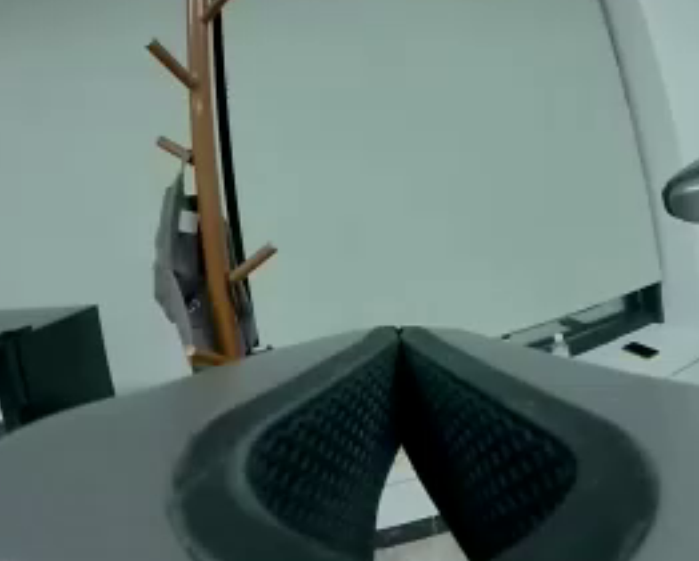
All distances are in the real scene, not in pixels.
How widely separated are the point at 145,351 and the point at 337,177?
929 mm

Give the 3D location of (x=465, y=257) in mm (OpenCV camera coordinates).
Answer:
(415, -70, 1439)

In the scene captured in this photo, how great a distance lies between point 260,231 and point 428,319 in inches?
26.15

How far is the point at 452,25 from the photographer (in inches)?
49.56

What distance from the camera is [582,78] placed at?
1.32m

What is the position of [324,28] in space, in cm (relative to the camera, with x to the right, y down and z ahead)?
(-11.5, -88.9, 125.3)

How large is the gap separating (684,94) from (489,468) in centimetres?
185.3

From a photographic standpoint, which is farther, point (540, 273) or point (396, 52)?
point (540, 273)

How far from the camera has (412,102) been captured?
1317mm

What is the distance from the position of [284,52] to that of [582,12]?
4.227 ft

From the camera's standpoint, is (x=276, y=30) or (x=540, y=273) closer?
(x=276, y=30)

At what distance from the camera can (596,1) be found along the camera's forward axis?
1.24 m

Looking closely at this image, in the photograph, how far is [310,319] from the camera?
4.802 ft

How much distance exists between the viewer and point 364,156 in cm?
135.2

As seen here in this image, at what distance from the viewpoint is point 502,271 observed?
1456 millimetres

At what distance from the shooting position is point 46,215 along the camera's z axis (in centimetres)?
135.7

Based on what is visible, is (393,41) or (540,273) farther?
(540,273)

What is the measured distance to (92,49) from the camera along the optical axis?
1242 millimetres

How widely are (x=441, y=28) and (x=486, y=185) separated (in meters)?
0.63

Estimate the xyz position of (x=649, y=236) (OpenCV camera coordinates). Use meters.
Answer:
(1.265, -0.104, 1.463)

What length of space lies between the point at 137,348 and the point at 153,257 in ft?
1.11
